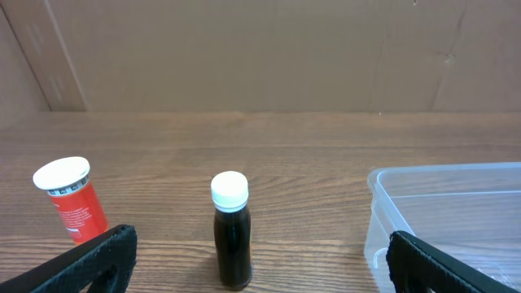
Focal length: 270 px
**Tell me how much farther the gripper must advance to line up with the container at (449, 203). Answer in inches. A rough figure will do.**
Approximately 6 in.

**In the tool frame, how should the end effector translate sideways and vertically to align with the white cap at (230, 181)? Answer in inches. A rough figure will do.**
It's 1 in left and 2 in down in the gripper's frame.

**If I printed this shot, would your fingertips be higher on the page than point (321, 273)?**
Yes.

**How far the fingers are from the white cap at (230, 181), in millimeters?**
About 122 mm.

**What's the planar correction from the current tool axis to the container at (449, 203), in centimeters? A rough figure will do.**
In the gripper's frame, pointing the fingers straight at the container at (449, 203) calls for a shift of 19 cm right and 9 cm down.

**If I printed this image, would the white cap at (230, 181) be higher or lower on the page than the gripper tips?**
In the image, the white cap at (230, 181) appears higher than the gripper tips.

